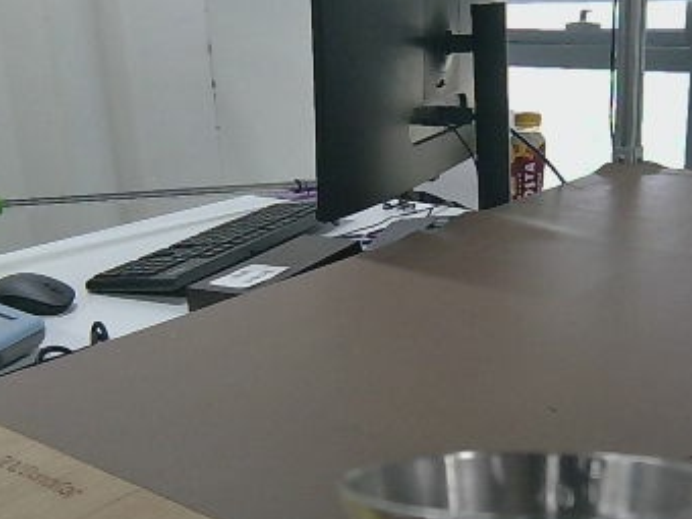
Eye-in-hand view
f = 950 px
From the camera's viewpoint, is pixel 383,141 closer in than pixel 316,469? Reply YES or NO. NO.
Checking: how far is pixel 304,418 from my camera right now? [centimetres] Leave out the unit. 58.7
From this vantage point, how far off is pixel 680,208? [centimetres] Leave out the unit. 107.0
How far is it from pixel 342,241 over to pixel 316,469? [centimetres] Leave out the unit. 63.6
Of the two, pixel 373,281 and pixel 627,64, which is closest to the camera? pixel 373,281
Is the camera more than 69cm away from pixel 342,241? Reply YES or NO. YES.
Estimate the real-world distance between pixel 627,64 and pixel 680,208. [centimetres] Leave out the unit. 29.9
